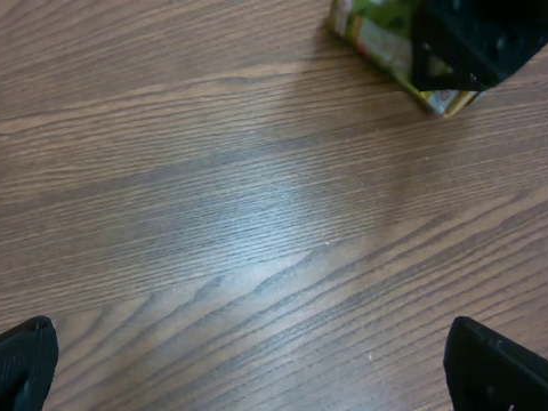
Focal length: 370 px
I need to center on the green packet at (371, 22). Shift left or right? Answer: right
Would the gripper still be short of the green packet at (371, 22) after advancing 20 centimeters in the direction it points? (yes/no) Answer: yes
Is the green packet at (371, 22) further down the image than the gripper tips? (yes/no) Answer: no
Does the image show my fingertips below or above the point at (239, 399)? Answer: above
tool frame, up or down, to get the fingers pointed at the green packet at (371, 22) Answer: up
